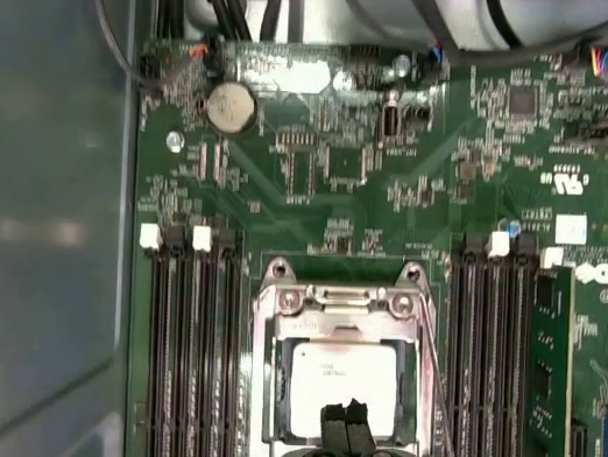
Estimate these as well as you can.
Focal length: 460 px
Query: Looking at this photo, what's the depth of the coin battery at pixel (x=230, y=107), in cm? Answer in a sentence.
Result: The coin battery at pixel (x=230, y=107) sits about 19.0 cm away.
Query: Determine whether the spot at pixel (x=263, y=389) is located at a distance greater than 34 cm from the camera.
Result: No
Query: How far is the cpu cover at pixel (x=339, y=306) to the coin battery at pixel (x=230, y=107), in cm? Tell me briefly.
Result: roughly 9.3 cm
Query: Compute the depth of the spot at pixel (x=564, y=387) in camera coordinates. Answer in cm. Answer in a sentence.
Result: Its depth is about 16.1 cm.
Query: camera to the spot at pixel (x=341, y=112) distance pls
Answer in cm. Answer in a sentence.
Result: The camera is 19.5 cm from the spot at pixel (x=341, y=112).
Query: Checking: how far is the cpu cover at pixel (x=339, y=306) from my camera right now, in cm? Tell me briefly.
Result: About 18.8 cm from the camera.
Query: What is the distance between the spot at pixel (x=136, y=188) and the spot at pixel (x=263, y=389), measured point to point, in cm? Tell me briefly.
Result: 10.0 cm or so.
